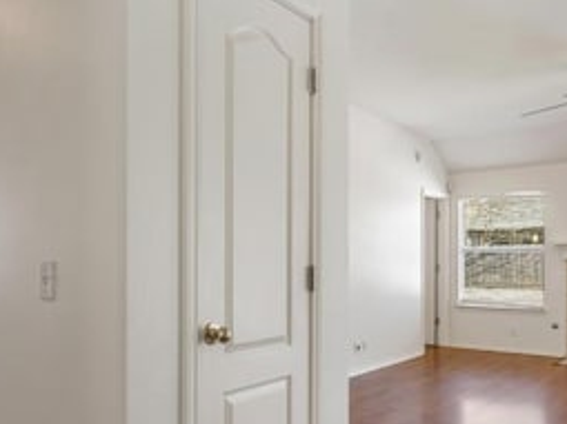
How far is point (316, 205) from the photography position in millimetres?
2325

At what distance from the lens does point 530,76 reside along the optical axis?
555 cm

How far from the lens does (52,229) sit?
1.74m

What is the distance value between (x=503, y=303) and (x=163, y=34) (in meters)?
7.23

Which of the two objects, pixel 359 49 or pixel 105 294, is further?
pixel 359 49

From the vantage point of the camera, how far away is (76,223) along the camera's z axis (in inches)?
65.7

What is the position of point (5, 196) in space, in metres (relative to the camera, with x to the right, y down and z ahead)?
(-0.93, -0.05, 1.92)

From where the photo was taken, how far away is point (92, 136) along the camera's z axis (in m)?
1.65

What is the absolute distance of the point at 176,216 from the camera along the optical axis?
1700 millimetres

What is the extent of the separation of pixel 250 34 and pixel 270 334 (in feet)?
3.36

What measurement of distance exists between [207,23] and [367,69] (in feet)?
12.2

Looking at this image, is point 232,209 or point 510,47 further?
point 510,47

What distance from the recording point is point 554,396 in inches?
211

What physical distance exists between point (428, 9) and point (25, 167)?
3.08 metres

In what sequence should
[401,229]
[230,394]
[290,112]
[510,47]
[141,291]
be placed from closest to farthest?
[141,291]
[230,394]
[290,112]
[510,47]
[401,229]

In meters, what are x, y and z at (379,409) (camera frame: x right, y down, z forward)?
(0.75, 1.60, 4.72)

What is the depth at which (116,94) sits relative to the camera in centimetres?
159

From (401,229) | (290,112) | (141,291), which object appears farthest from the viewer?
(401,229)

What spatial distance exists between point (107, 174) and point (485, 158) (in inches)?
285

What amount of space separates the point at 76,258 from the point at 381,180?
5524mm

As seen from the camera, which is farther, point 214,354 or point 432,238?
point 432,238

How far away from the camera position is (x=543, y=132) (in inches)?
292

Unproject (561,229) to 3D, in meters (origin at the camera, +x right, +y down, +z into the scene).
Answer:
(3.42, 0.26, 7.69)
